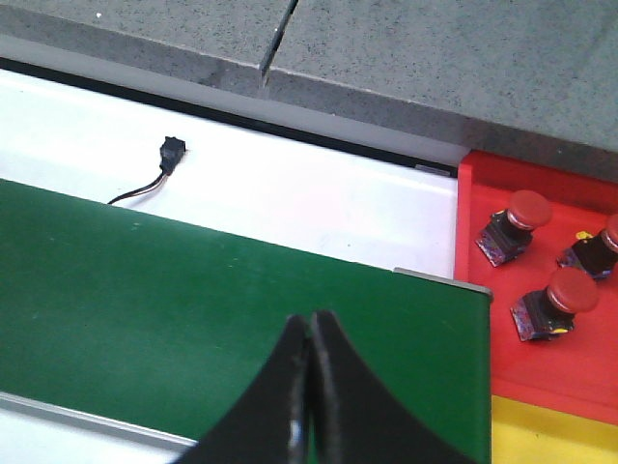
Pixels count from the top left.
Q: For my lab report, what is the width of the red button seen at (528, 207)?
A: 3.6 cm wide.
